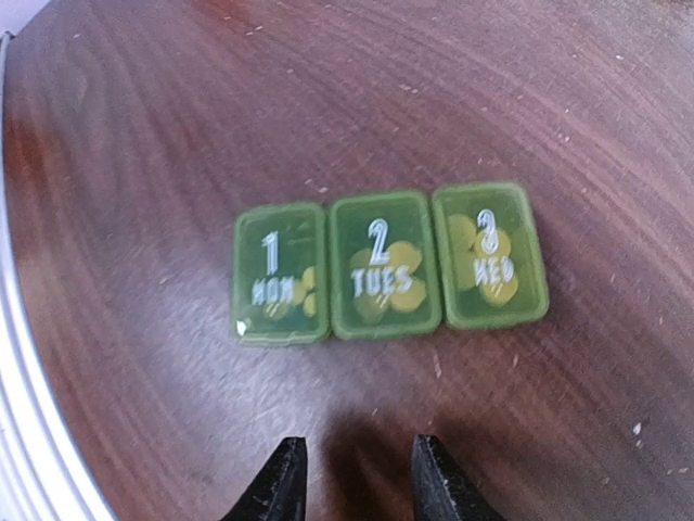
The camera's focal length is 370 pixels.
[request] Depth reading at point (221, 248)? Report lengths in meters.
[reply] 0.132 m
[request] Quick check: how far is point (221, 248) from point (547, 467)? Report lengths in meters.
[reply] 0.138 m
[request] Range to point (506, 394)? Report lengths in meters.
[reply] 0.104 m
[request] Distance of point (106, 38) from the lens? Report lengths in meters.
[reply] 0.196 m
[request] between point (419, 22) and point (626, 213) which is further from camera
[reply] point (419, 22)
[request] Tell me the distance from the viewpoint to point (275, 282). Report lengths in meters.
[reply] 0.099 m
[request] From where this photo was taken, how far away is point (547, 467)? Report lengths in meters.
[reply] 0.095 m
